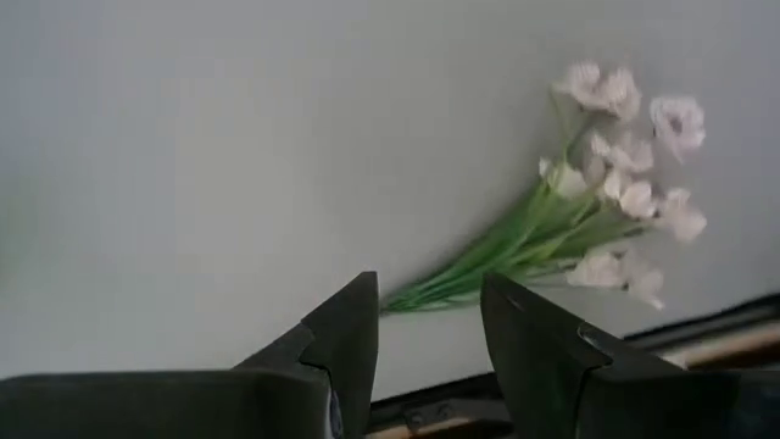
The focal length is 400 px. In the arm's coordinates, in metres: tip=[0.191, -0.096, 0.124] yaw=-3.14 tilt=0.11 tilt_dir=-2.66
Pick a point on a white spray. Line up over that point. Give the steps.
White spray: pixel (585, 212)
Spot straight below the gripper: (390, 191)
Offset right in the picture ≈ 0.111 m
Offset up in the picture ≈ -0.010 m
Picture right, in the arm's axes = (cos(yaw), sin(yaw)) = (cos(-3.14), sin(-3.14)) = (-1.000, -0.002)
Picture up, in the arm's axes = (-sin(yaw), cos(yaw)) = (0.002, -1.000)
Move = offset right × picture right + offset up × picture up = 0.111 × (-1.000, -0.002) + (-0.010) × (0.002, -1.000) = (-0.111, 0.010) m
New position = tip + move = (0.191, -0.096) + (-0.111, 0.010) = (0.080, -0.086) m
Distance to move = √((-0.111)² + 0.010²) = 0.111 m
Lined up to begin with (within 0.02 m)? 0.111 ≥ 0.02, so no
